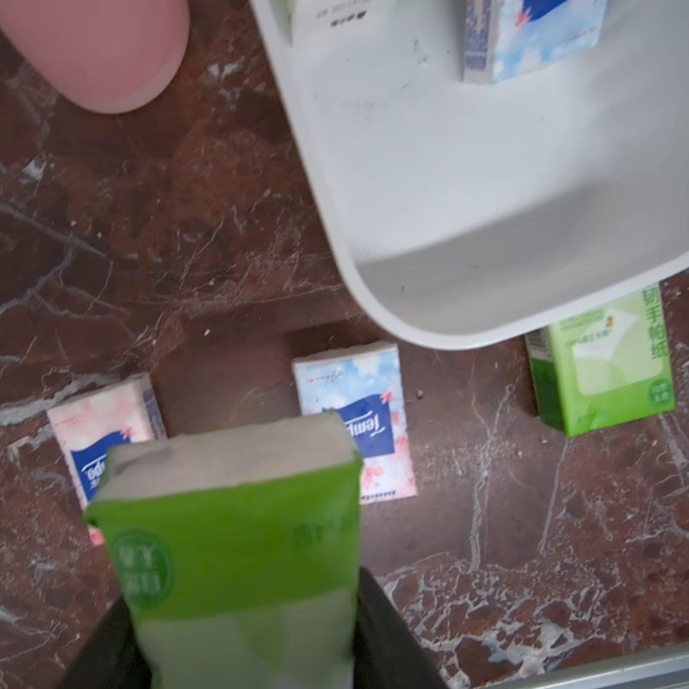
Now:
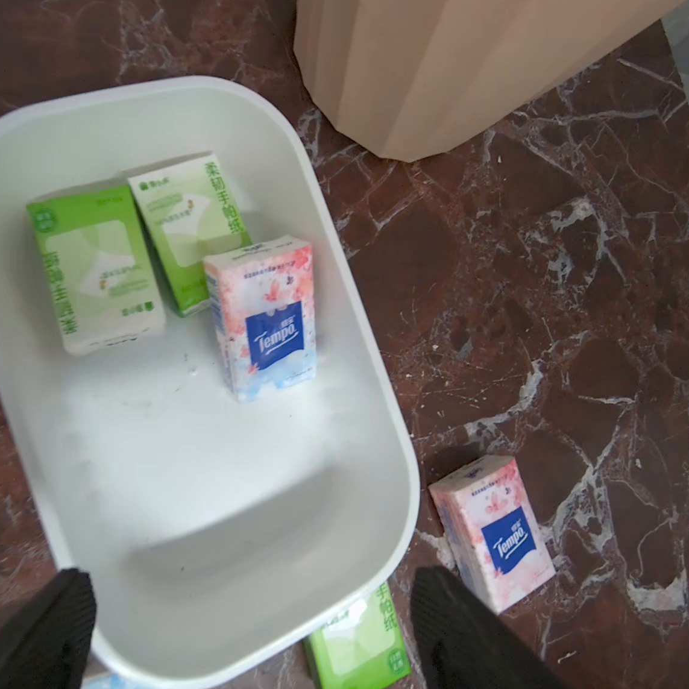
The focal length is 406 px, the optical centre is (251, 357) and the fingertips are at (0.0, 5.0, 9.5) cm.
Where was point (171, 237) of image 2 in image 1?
out of view
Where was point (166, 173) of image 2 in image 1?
out of view
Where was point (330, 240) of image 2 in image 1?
out of view
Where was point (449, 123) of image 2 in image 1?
out of view
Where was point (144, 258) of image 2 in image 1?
out of view
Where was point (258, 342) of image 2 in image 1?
out of view
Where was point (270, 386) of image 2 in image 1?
[535, 55]
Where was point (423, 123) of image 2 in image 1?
out of view
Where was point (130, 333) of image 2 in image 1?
[359, 5]
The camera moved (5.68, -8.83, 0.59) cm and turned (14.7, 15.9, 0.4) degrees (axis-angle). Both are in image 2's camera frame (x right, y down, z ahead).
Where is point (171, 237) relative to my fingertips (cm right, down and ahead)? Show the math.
Same point in image 1: out of view, so can't triangulate
Depth by eye ≈ 21.8 cm
Right of the camera ≈ -4.3 cm
Down from the camera ≈ -6.0 cm
From the fingertips = (right, down, depth) - fingertips = (-4.3, -6.0, 21.8) - (0.0, 5.0, 9.5) = (-4.3, -11.0, 12.3) cm
Between the fingers? no
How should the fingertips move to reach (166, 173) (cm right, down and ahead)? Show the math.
Same point in image 1: out of view, so can't triangulate
Depth by eye ≈ 22.3 cm
Right of the camera ≈ -4.7 cm
Down from the camera ≈ -9.4 cm
From the fingertips = (right, down, depth) - fingertips = (-4.7, -9.4, 22.3) - (0.0, 5.0, 9.5) = (-4.7, -14.4, 12.8) cm
Between the fingers? no
